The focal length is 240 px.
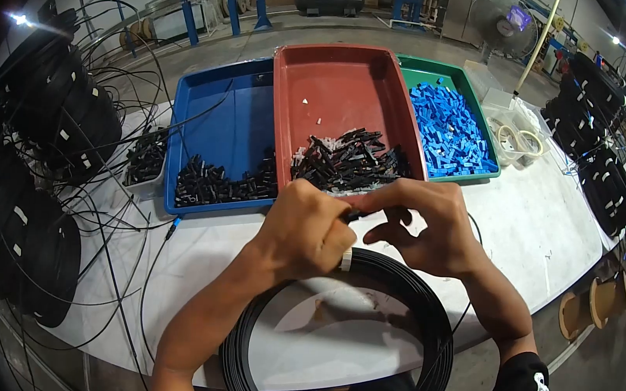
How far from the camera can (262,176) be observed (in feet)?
1.417

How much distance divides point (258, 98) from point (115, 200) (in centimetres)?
41.8

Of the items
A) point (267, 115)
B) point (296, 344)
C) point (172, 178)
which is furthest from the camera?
point (267, 115)

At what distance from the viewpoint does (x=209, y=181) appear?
42.6 centimetres

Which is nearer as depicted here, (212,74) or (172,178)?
(172,178)

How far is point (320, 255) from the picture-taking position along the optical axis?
0.188 metres

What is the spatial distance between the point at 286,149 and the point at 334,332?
0.319 meters

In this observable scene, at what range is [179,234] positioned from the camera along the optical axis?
0.388m

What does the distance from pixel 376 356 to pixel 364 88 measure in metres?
0.507

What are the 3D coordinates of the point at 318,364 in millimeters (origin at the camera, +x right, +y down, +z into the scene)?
(5, 231, 270)

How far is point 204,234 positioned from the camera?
392 mm

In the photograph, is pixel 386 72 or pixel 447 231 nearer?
pixel 447 231

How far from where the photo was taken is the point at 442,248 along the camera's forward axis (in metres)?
0.175

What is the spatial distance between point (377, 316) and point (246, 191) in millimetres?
303

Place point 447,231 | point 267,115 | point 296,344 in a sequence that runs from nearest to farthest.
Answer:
point 447,231, point 296,344, point 267,115

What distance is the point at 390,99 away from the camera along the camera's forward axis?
47.4 cm

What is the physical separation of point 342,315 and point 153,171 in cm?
42.4

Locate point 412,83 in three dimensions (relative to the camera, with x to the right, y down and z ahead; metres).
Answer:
(0.237, -0.275, 0.501)

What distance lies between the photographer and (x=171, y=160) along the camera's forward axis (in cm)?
40.8

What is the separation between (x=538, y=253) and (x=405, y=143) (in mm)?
395

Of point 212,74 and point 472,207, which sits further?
point 212,74

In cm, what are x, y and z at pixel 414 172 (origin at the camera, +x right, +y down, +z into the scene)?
(18.7, -4.5, 41.3)

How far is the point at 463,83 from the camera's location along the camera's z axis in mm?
491
